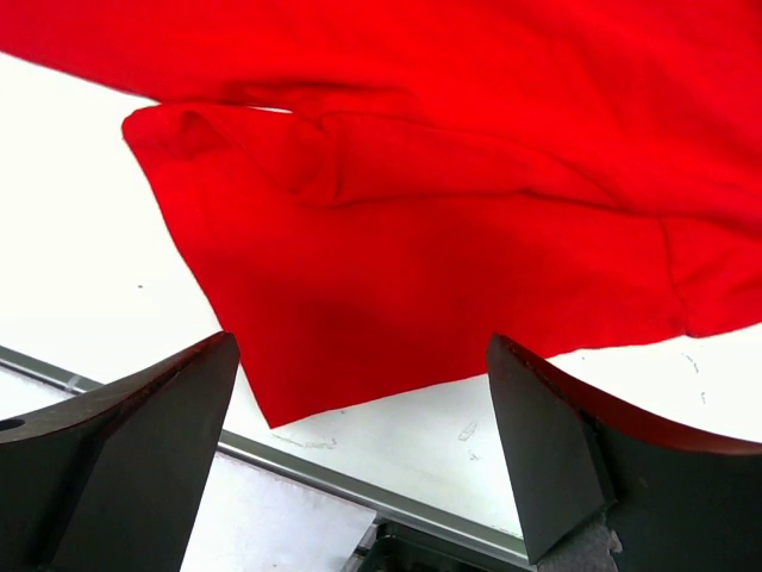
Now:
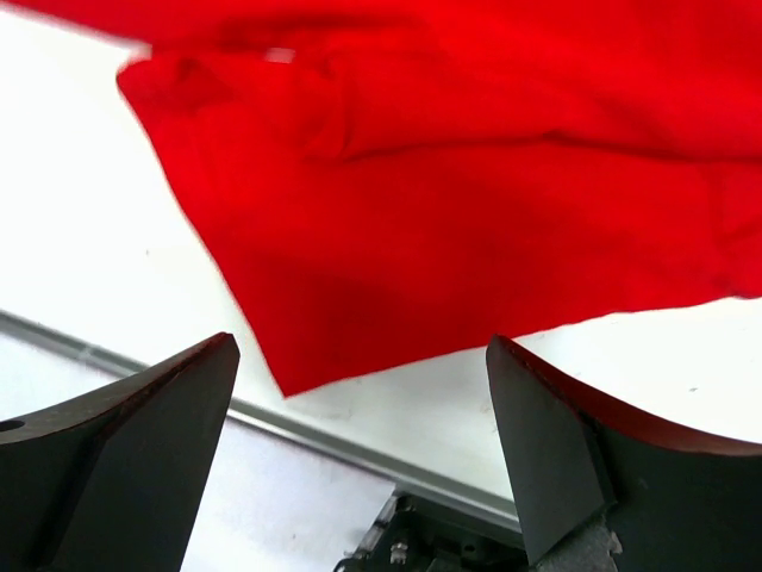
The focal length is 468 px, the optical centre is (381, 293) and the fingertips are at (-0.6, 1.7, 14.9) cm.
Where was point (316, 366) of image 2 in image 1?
[303, 394]
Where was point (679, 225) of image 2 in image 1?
[636, 272]
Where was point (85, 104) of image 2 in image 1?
[87, 148]
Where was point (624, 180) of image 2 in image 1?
[588, 231]
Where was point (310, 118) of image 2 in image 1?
[304, 169]
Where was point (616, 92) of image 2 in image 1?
[582, 157]
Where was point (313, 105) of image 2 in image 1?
[308, 157]
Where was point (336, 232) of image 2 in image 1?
[325, 271]
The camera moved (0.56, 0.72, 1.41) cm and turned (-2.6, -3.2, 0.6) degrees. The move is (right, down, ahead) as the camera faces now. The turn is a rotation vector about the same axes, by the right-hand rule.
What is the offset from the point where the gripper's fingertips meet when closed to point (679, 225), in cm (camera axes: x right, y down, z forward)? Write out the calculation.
In image 1: (636, 272)
Lens distortion: small
Without the rotation = (636, 272) rotated by (2.6, 3.2, -0.6) degrees = (672, 247)
Parallax in y = 247 - 225 = 22 px
Pixels from centre = 247 - 293 = -46 px
Depth = (focal length * move down - pixels from centre * move ahead) / parallax = (468 * 0.72 - (-46) * 1.41) / 22 = (336.96 - (-64.86)) / 22 = 401.82 / 22 = 18.3 cm
Right of the camera ~ 11.8 cm
Down from the camera ~ -2.7 cm
Offset = (right, down, depth) - fingertips = (11.8, -2.7, 18.3) - (-0.6, 1.7, 14.9) = (12.4, -4.4, 3.4) cm
Would the fingertips close on that exact spot? no
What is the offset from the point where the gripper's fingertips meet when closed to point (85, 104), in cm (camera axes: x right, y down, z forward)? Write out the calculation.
In image 1: (87, 148)
Lens distortion: small
Without the rotation = (87, 148) rotated by (2.6, 3.2, -0.6) degrees = (117, 133)
Parallax in x = 117 - 85 = 32 px
Pixels from centre = 117 - 381 = -264 px
Depth = (focal length * move right - pixels from centre * move ahead) / parallax = (468 * 0.56 - (-264) * 1.41) / 32 = (262.08 - (-372.24)) / 32 = 634.32 / 32 = 19.8 cm
Right of the camera ~ -12.7 cm
Down from the camera ~ -8.1 cm
Offset = (right, down, depth) - fingertips = (-12.7, -8.1, 19.8) - (-0.6, 1.7, 14.9) = (-12.1, -9.8, 4.9) cm
Would the fingertips close on that exact spot? no
